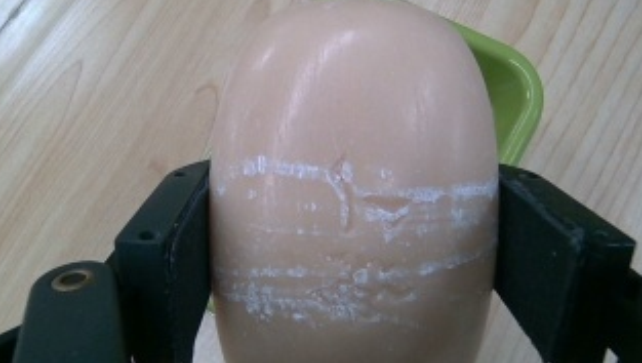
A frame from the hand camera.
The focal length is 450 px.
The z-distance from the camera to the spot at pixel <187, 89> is 20.0 centimetres.
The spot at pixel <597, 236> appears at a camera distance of 6.7 centimetres.
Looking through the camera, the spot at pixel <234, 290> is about 7.5 centimetres away.
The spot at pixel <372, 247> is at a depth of 6.9 centimetres.
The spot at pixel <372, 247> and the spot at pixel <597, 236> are 3.3 centimetres apart.
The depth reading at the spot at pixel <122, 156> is 19.3 centimetres.
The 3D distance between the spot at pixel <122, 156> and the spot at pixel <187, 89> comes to 4.2 centimetres.
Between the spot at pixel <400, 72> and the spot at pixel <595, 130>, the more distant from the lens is the spot at pixel <595, 130>.
